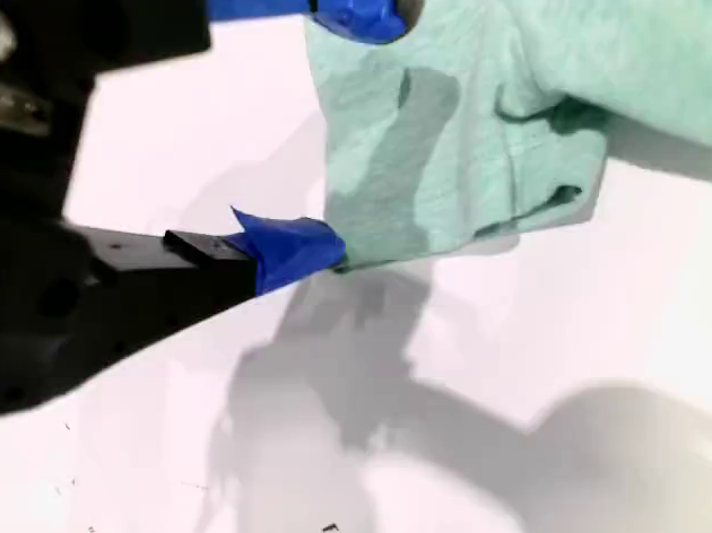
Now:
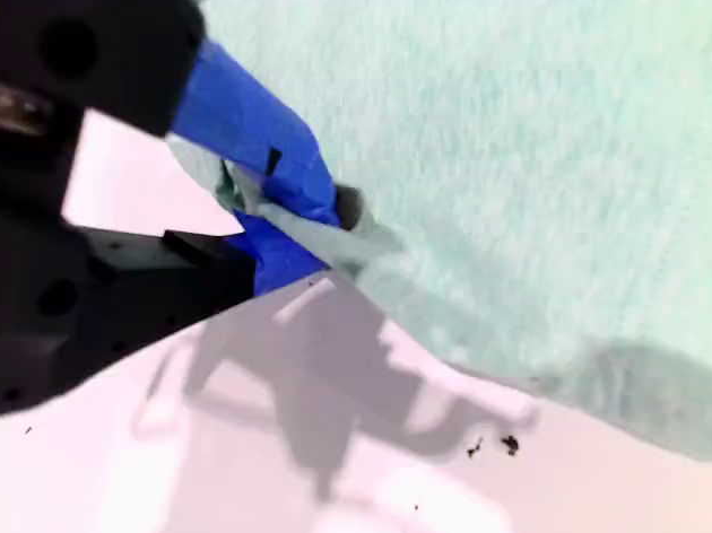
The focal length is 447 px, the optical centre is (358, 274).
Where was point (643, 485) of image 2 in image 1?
out of view
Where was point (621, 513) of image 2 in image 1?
out of view
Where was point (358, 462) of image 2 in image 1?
out of view
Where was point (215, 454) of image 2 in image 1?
out of view
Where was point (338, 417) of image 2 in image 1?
out of view
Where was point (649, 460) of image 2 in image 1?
out of view
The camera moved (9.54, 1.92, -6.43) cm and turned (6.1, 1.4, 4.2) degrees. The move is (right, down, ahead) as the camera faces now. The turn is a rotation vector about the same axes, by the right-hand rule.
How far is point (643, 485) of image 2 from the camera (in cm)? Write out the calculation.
Same point in image 1: out of view, so can't triangulate
Depth by eye ≈ 6.1 cm
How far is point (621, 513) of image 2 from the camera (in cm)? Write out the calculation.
Same point in image 1: out of view, so can't triangulate
Depth by eye ≈ 6.2 cm
